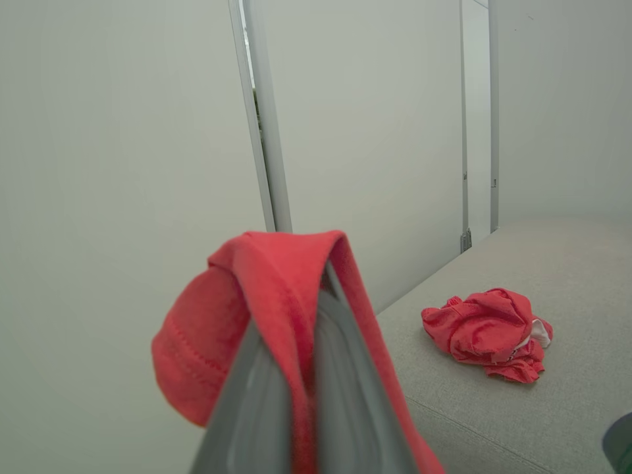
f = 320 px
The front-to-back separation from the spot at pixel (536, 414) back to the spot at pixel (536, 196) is 83.0 cm.
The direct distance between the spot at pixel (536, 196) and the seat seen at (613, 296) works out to 73.7 cm.
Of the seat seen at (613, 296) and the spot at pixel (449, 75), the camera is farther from the spot at pixel (449, 75).
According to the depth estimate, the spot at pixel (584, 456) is 35.4 cm from the camera.
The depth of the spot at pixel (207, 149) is 62.1 cm.
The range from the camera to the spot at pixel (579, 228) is 98.7 cm.
